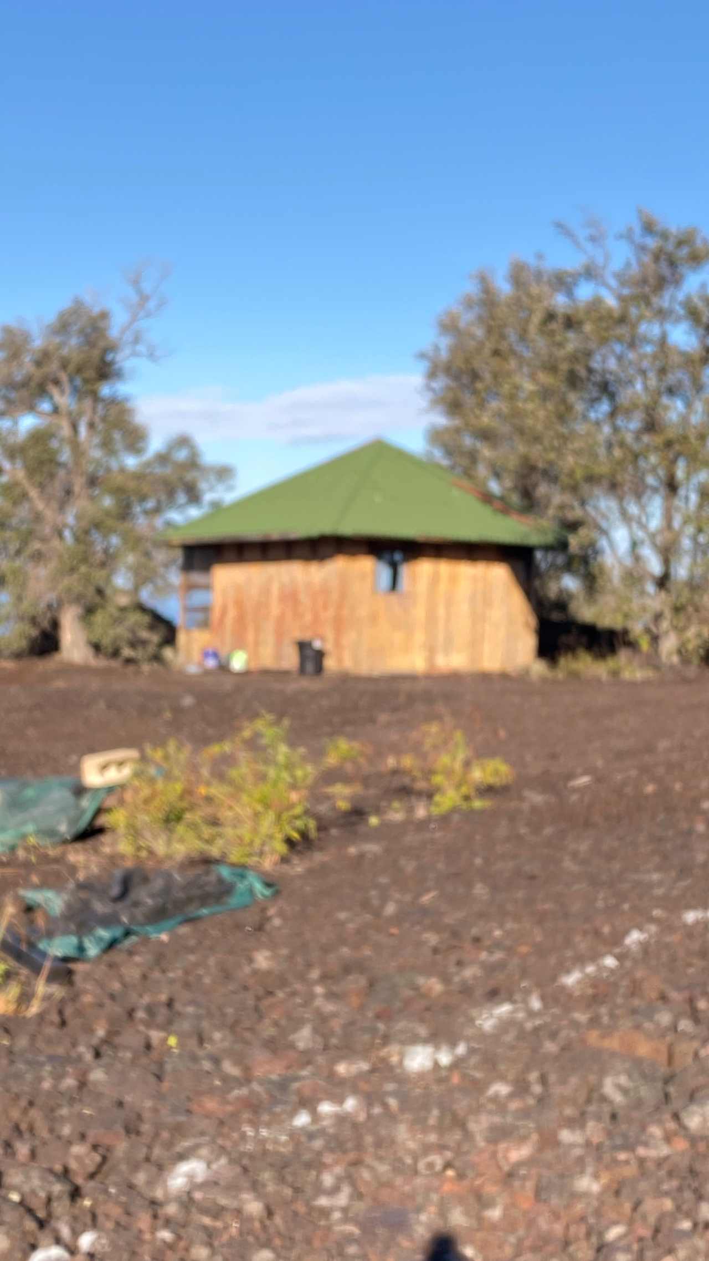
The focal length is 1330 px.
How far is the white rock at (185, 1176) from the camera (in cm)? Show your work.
Endpoints: (165, 1185), (209, 1167)
True span ≈ 12.9 cm
Span in pixels = √((209 - 165)² + (1185 - 1167)²) = 48 px
Distance from the camera = focal length · true span / span in pixels = 1330 · 12.9 / 48 = 357.4 cm
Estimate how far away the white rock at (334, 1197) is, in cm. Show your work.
Endpoints: (314, 1204), (351, 1187)
True span ≈ 10.8 cm
Span in pixels = √((351 - 314)² + (1204 - 1187)²) = 41 px
Distance from the camera = focal length · true span / span in pixels = 1330 · 10.8 / 41 = 350.3 cm
